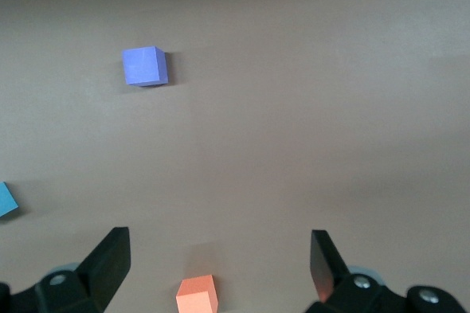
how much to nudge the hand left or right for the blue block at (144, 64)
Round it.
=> 0.16 m to the left, roughly.
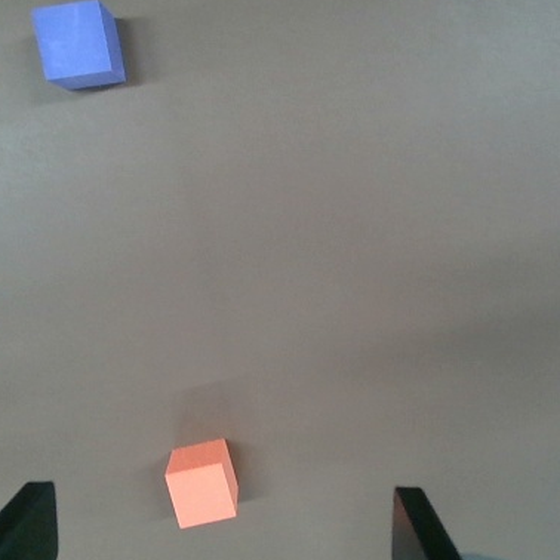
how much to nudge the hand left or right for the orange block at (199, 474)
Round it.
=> 0.06 m to the left, roughly.
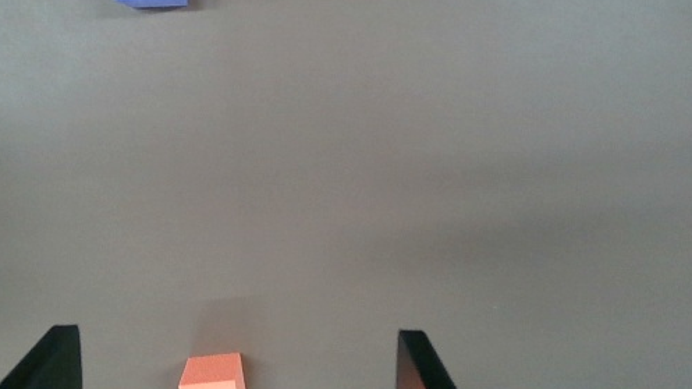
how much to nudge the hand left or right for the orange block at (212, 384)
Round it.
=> 0.06 m to the left, roughly.
